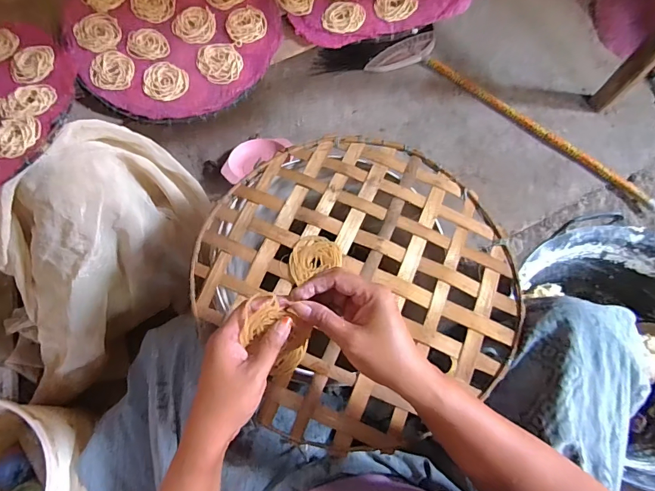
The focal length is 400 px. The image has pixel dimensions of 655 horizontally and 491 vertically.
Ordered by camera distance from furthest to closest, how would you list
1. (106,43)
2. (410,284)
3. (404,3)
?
(404,3)
(106,43)
(410,284)

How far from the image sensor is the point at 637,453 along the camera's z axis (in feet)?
2.478

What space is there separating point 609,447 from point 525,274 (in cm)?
34.5

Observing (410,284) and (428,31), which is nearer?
(410,284)

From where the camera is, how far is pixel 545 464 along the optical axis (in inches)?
14.37

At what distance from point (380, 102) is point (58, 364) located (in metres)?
0.956

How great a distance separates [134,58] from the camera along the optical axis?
2.122 feet

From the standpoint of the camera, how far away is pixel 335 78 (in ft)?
3.640

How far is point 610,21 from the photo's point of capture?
3.875ft

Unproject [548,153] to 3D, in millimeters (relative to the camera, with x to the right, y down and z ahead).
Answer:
(530, -223, 1031)

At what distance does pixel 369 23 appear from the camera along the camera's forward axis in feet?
2.347

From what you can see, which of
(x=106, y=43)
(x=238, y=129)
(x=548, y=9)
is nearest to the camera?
(x=106, y=43)

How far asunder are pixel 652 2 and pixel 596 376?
1.202 m

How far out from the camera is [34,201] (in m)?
0.530

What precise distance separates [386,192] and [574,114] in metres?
0.803

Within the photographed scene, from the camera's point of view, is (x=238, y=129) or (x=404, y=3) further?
(x=238, y=129)

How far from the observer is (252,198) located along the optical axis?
544 millimetres

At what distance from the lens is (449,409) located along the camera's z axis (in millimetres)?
352

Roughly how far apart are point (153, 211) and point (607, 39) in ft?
4.178

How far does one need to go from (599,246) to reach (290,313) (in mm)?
709

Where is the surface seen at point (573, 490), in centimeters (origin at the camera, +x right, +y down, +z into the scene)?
(20.4, 20.6, 35.9)

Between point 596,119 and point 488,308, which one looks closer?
point 488,308

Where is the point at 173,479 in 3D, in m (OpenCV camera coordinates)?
(-0.124, 0.188, 0.313)
